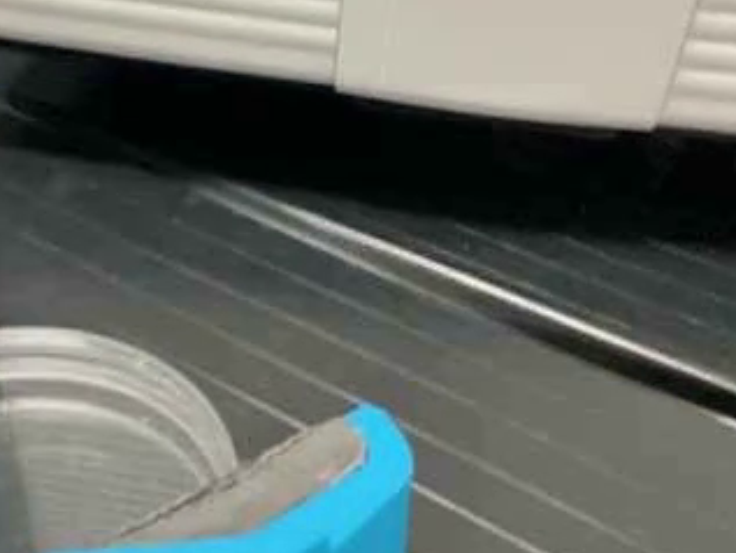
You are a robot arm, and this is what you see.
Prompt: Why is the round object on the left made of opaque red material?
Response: It isn't opaque red; the round object on the left looks clear and colourless.

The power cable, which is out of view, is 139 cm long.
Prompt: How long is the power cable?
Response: The power cable is 139 cm long.

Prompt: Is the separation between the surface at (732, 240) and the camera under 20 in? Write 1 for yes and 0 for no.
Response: 1

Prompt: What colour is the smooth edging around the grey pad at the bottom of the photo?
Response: The edging around the grey pad is bright blue.

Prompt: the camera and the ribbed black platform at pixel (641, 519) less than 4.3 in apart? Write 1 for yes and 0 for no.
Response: 0

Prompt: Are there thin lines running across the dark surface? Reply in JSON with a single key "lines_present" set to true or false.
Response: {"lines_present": true}

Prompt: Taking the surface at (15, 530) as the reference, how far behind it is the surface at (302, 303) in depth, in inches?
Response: 2.8

